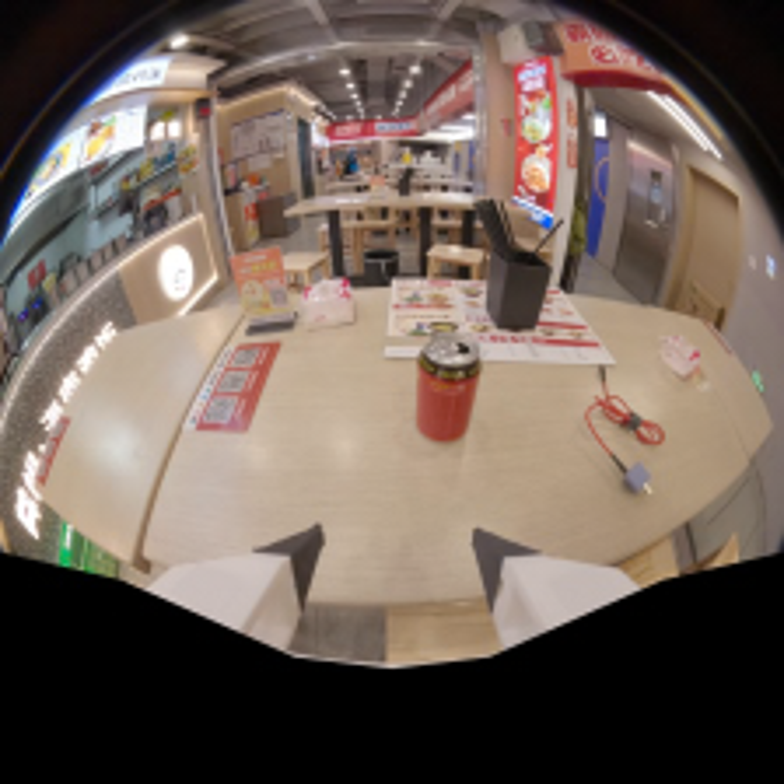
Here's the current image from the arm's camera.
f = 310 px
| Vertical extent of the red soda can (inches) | 4.4 |
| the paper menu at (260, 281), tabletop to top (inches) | 5.6 |
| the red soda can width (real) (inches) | 2.3 |
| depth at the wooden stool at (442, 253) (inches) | 65.7 |
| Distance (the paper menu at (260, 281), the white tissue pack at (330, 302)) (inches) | 5.4 |
